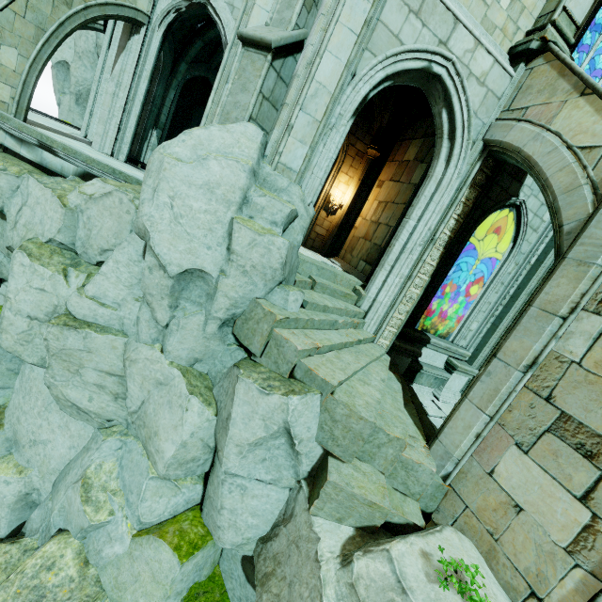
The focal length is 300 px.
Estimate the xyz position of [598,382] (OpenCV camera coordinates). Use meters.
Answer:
(3.80, 1.04, 3.84)

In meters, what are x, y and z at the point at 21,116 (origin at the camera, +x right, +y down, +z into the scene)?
(-7.77, -5.13, 8.36)

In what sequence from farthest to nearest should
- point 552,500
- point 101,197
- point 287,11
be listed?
point 101,197
point 287,11
point 552,500

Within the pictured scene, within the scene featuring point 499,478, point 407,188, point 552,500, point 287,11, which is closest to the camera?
point 552,500

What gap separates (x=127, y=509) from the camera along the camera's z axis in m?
6.16

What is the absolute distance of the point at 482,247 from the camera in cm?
1095

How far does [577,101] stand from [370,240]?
6.17 metres

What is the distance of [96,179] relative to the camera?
22.9 feet

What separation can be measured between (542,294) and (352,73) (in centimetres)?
505

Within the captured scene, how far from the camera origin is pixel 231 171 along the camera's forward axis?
4973 mm

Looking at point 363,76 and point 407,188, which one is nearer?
point 363,76

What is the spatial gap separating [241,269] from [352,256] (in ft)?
23.5

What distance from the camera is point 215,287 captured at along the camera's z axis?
17.0 ft

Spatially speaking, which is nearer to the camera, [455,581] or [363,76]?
[455,581]

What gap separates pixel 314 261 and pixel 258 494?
535 cm

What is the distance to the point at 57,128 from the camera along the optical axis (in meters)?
11.6

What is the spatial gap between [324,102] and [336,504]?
6.69 m

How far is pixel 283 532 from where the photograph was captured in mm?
4848

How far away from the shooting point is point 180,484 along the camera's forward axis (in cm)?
630

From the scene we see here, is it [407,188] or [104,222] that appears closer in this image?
[104,222]

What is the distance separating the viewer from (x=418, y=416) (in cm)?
695

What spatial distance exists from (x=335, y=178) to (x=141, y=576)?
12.6 metres

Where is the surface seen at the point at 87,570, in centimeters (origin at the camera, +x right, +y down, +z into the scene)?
(-419, 531, 593)
